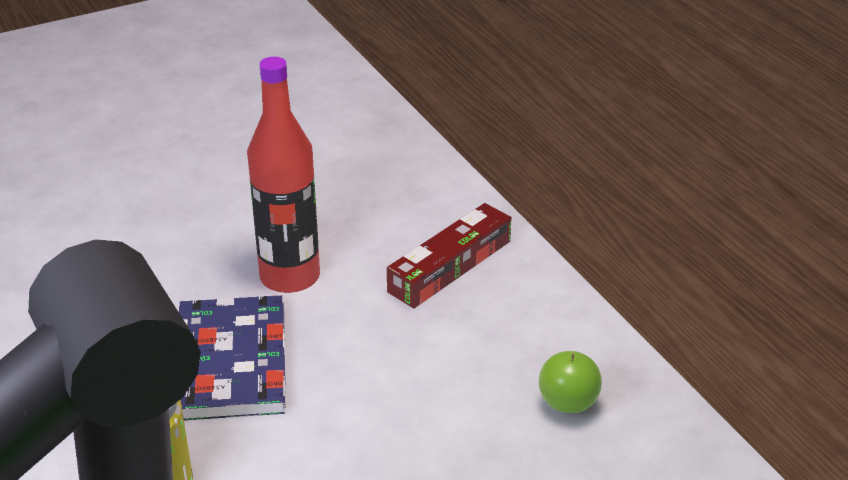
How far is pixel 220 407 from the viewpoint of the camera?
4.437ft

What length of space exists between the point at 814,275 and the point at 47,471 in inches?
80.27

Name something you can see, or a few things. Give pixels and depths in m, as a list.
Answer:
- box (448, 255): 1.520 m
- bottle (282, 189): 1.432 m

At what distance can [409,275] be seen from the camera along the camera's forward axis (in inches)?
58.64

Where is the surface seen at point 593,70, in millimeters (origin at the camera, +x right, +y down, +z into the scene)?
(492, -492, 3600)

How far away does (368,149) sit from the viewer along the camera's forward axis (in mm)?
1779

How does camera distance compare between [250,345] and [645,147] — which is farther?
[645,147]

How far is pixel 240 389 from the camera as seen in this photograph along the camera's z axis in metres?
1.369

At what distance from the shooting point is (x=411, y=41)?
12.243ft

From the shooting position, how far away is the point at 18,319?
4.877 ft

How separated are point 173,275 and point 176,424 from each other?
14.97 inches

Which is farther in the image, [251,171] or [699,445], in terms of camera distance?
[251,171]

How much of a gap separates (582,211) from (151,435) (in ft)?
7.467

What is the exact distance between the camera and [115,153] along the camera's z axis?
176.8 centimetres

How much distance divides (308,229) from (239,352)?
0.173 metres

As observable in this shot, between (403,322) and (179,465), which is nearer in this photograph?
(179,465)

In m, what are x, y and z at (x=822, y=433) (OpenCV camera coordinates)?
(0.795, 0.386, 2.472)

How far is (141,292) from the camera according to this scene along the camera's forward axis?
2.664ft
